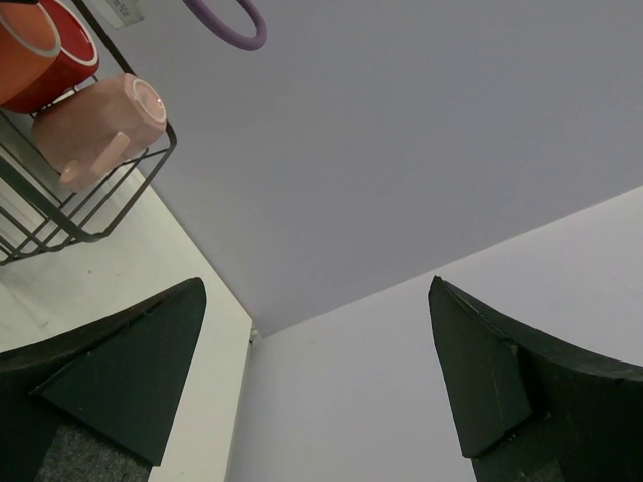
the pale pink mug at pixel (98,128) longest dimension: 127 mm.
